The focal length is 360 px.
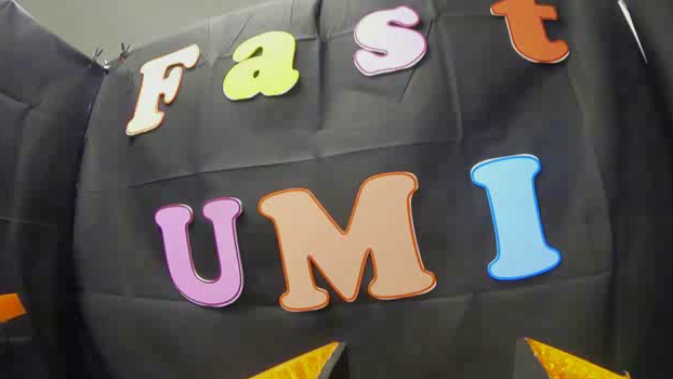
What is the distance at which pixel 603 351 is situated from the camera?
2.053 ft

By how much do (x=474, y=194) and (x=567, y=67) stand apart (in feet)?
1.787

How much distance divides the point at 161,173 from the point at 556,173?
107.7cm

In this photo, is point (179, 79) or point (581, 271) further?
point (179, 79)

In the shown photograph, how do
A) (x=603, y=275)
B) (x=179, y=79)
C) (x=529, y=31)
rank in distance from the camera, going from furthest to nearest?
1. (x=179, y=79)
2. (x=529, y=31)
3. (x=603, y=275)

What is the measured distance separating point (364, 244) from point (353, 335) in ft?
0.799

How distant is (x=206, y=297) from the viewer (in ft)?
2.789

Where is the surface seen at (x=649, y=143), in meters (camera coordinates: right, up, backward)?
(0.870, 0.177, -0.722)

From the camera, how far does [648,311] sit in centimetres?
62.3

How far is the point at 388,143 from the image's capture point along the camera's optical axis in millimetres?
860

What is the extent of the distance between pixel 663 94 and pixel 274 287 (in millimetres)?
1293

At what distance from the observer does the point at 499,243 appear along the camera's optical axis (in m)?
0.749

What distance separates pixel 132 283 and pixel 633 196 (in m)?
1.433

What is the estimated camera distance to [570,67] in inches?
32.58

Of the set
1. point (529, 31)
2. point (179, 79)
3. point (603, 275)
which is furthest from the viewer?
point (179, 79)

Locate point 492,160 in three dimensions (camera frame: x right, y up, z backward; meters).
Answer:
(0.373, 0.085, -0.801)

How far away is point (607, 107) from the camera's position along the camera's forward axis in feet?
2.490

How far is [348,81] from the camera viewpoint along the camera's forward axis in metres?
0.933

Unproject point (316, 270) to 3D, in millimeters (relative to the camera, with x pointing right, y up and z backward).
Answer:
(-51, -210, -819)

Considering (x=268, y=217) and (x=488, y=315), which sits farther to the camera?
(x=268, y=217)

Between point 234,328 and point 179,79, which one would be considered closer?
point 234,328

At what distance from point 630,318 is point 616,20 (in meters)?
1.112

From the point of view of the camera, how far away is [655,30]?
695 millimetres
